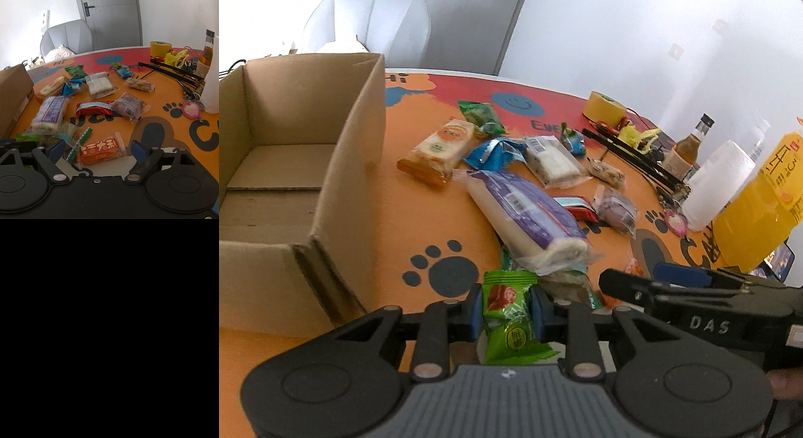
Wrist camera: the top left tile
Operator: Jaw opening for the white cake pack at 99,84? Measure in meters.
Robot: 0.049 metres
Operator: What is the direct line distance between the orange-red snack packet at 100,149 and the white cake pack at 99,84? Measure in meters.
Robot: 0.149 metres
